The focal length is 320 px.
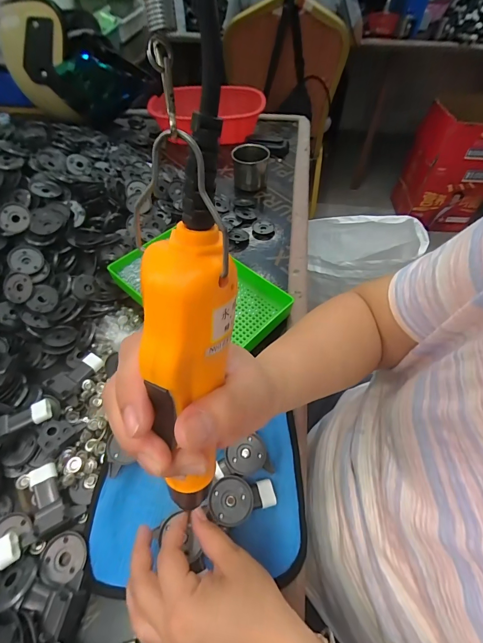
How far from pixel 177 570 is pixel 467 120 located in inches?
77.98

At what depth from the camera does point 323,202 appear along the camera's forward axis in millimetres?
2125

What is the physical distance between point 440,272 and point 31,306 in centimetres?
49.1

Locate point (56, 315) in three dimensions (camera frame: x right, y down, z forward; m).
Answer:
(-0.262, -0.008, 0.457)

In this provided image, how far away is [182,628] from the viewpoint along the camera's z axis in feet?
0.674

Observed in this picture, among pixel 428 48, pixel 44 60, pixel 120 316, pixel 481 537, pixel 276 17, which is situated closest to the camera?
pixel 481 537

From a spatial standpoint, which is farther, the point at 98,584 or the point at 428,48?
the point at 428,48

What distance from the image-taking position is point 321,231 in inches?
34.27

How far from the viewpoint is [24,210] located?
0.454m

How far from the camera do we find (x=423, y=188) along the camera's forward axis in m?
1.803

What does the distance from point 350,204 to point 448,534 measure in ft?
7.450

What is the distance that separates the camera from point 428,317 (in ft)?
0.874

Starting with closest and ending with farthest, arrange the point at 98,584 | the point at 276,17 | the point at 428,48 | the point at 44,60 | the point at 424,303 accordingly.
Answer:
the point at 424,303, the point at 98,584, the point at 44,60, the point at 276,17, the point at 428,48

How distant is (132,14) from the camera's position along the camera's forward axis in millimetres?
1255

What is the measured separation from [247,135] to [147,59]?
1.012 meters

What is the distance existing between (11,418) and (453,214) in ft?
7.285

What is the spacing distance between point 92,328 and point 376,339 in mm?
360

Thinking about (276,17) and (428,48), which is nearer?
(276,17)

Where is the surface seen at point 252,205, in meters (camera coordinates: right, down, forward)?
(0.022, -0.234, 0.647)

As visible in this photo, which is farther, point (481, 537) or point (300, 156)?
point (300, 156)

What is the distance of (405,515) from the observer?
0.806 ft

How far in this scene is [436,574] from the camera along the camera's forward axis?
21.9 cm

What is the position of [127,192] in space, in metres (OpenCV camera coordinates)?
(-0.201, -0.228, 0.567)
